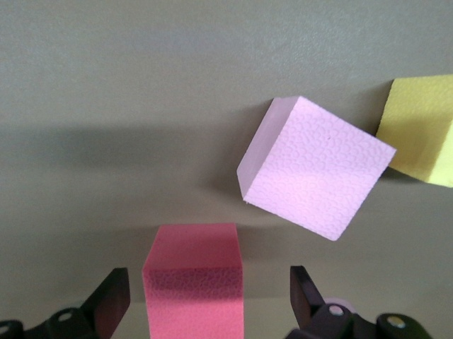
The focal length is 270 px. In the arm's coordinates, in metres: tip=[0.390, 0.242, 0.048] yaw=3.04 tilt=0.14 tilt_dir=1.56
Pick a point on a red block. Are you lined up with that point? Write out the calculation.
Red block: pixel (192, 279)
Where the gripper would land: (210, 270)
Error right in the image: about -0.010 m
Error up in the image: about -0.003 m
Image right, in the arm's axes = (cos(yaw), sin(yaw)) = (cos(3.04), sin(3.04)) = (-0.995, 0.101)
Image up, in the arm's axes = (-sin(yaw), cos(yaw)) = (-0.101, -0.995)
Move = error right * image right + error up * image up = -0.010 * (-0.995, 0.101) + (-0.003) * (-0.101, -0.995) = (0.010, 0.002) m
Target = tip + move = (0.390, 0.242) + (0.010, 0.002) = (0.400, 0.244) m
Distance to move = sqrt(0.010^2 + 0.002^2) = 0.010 m
Lined up (within 0.02 m)? 0.010 < 0.02, so yes
